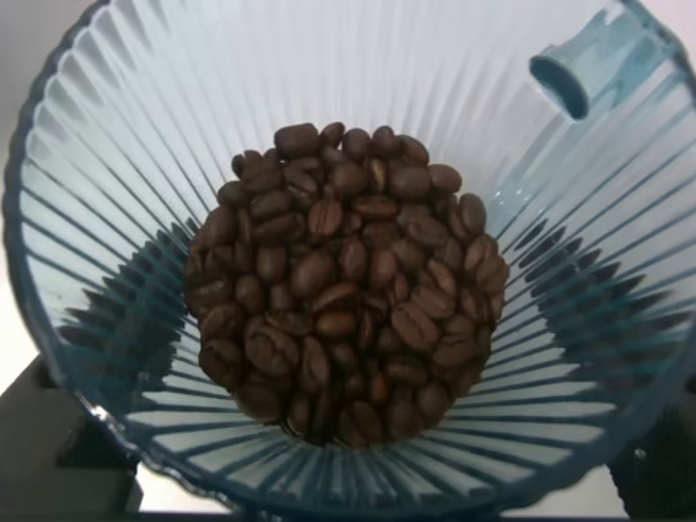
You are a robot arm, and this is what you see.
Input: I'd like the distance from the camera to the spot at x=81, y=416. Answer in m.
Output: 0.071 meters
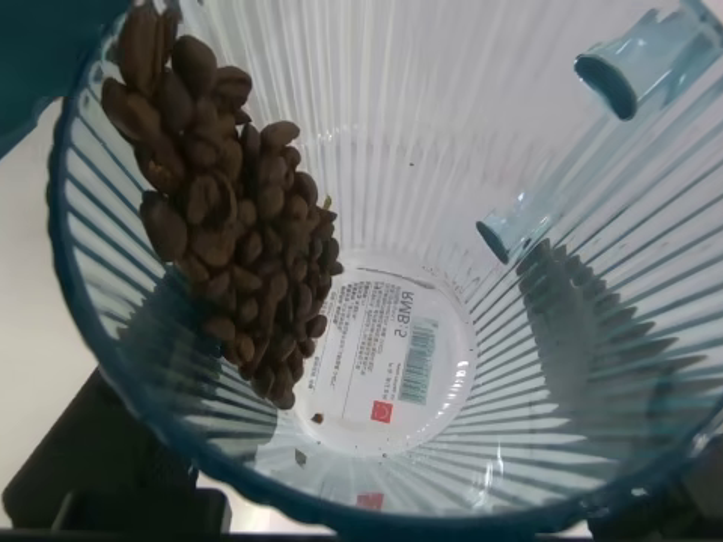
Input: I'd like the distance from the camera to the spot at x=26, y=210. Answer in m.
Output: 0.194 meters
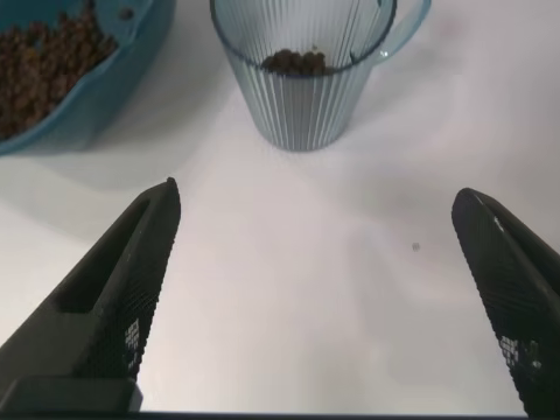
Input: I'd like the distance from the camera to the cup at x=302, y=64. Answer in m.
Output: 0.267 meters
